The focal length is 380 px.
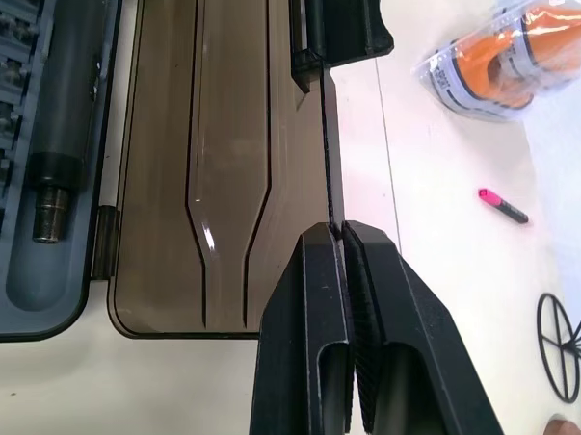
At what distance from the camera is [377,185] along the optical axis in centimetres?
30.3

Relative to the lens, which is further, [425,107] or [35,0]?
[425,107]

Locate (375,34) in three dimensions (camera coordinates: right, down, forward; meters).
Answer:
(0.026, -0.057, 0.117)

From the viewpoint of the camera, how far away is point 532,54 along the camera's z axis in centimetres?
38.6

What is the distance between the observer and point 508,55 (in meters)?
0.379

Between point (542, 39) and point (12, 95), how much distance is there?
443mm

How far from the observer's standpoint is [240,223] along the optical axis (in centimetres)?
12.5

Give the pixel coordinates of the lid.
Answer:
(220,166)

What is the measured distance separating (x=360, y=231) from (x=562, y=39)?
1.421ft

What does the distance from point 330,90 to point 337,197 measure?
0.035 metres

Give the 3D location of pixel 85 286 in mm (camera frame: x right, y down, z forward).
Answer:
(-77, 26, 140)

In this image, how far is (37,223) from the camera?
0.132 meters

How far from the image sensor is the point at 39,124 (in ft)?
0.462

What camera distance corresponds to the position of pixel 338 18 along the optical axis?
0.118 meters

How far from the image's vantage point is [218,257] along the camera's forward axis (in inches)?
5.14

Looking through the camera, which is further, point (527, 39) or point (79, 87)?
point (527, 39)

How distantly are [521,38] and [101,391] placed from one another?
0.441 metres

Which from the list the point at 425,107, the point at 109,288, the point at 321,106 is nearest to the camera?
the point at 321,106
